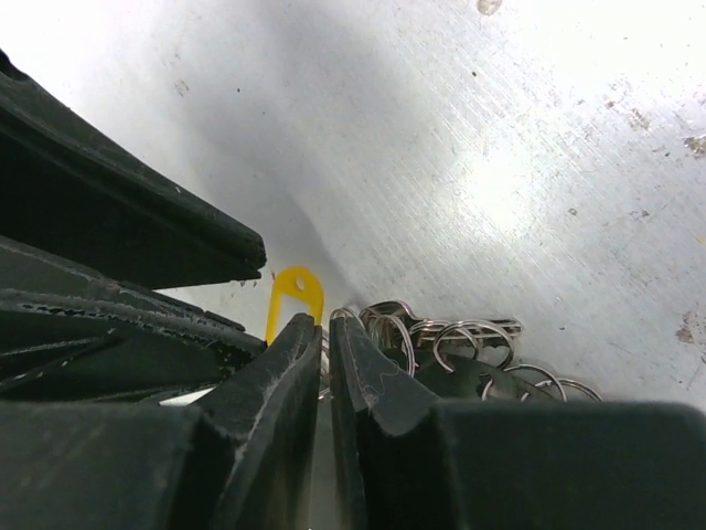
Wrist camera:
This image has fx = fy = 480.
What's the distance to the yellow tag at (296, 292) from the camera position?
18 cm
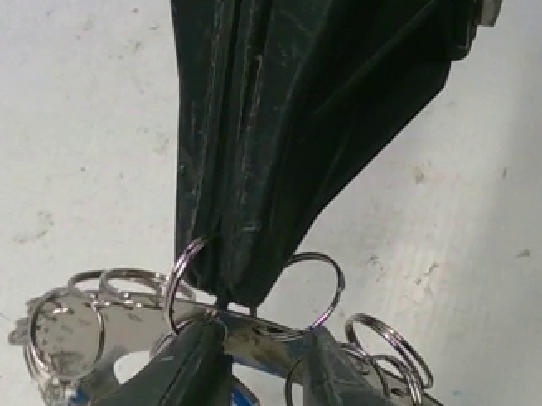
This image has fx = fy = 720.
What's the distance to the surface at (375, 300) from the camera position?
34 cm
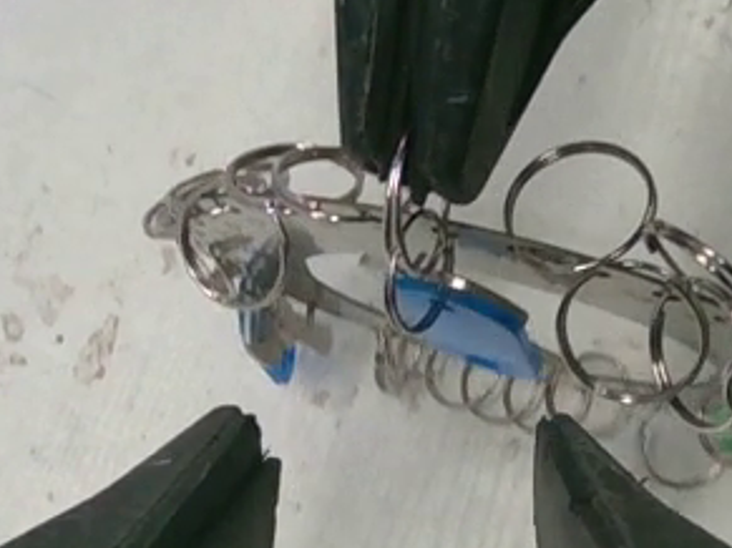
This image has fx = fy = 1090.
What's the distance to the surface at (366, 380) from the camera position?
30 cm
